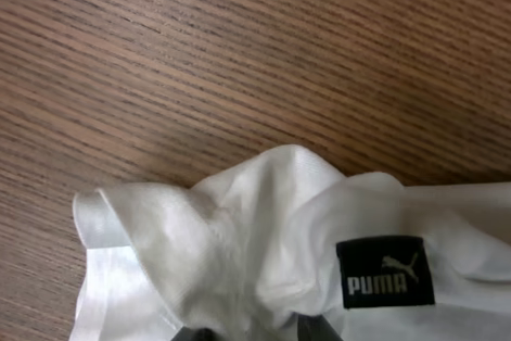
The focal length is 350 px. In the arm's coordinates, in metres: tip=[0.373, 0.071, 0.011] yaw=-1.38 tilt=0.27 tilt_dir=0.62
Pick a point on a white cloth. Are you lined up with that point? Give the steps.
White cloth: pixel (211, 254)
Going straight down, the gripper lands at: (259, 308)
Gap right in the image ≈ -0.014 m
Gap up in the image ≈ 0.016 m
Image right, in the arm's axes = (cos(yaw), sin(yaw)) = (cos(-1.38), sin(-1.38)) = (0.190, -0.982)
Image up, in the arm's axes = (-sin(yaw), cos(yaw)) = (0.982, 0.190)
Move = gap right · image right + gap up · image up = -0.014 · (0.190, -0.982) + 0.016 · (0.982, 0.190) = (0.013, 0.017) m
Goal = tip + move = (0.373, 0.071) + (0.013, 0.017) = (0.386, 0.088) m
Length of the move = √(0.013² + 0.017²) = 0.021 m
Lined up (within 0.02 m)? 0.021 ≥ 0.02, so no
